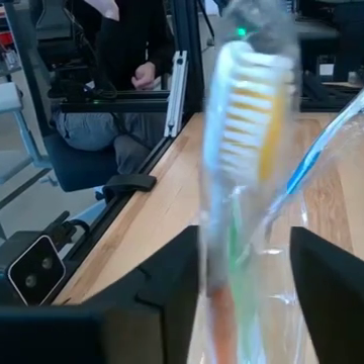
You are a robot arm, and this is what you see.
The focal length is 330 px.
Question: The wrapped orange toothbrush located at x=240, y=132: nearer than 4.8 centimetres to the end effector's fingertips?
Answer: Yep.

